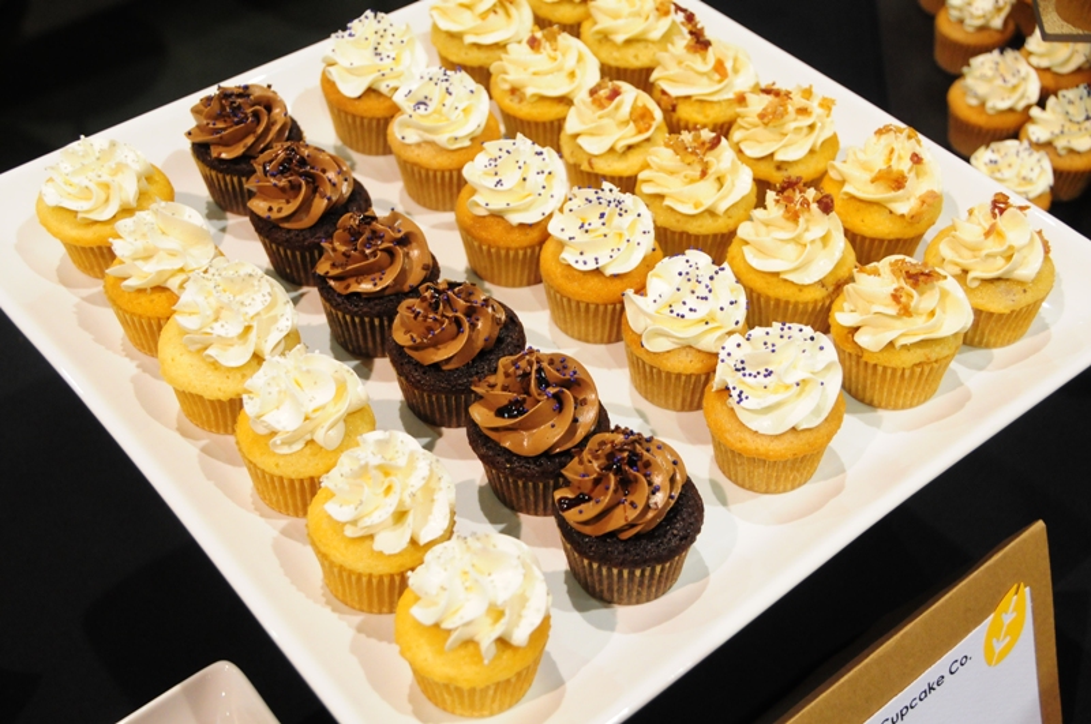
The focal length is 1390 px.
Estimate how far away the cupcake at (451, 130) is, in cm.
58.3
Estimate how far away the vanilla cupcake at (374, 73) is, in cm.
62.3
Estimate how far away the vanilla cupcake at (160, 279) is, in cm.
55.4
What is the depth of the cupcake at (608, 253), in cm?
56.0
